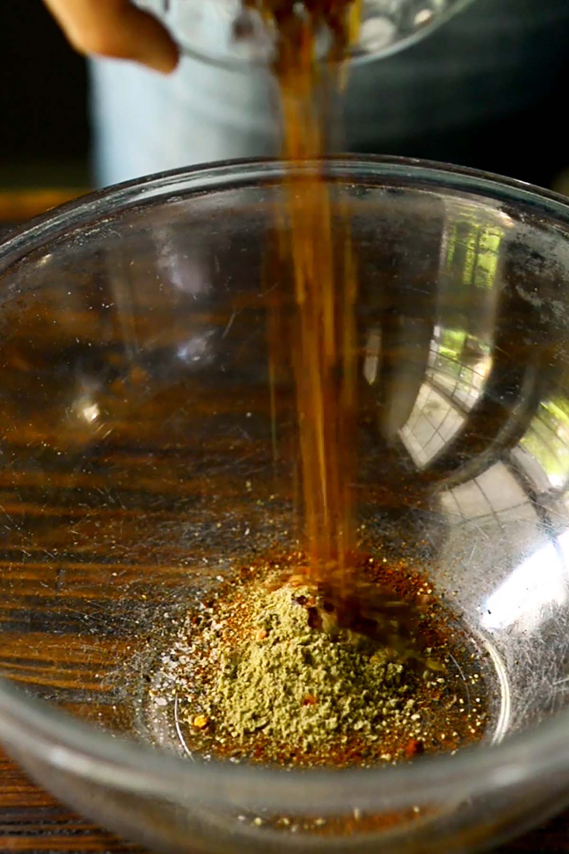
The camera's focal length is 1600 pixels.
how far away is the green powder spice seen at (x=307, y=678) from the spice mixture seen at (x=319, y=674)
0.3 cm
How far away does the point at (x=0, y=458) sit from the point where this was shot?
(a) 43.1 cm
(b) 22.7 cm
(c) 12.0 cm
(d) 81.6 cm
(a) 43.1 cm
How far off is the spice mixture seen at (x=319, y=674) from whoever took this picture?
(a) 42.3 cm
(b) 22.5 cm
(a) 42.3 cm
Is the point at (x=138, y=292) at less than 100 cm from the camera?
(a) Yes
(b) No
(a) Yes
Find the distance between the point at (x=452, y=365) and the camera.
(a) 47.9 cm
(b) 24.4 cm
(a) 47.9 cm
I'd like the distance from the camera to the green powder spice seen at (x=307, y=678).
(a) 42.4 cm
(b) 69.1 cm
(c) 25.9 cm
(a) 42.4 cm
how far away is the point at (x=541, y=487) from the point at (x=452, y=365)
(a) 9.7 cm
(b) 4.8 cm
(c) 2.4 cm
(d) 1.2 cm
(b) 4.8 cm
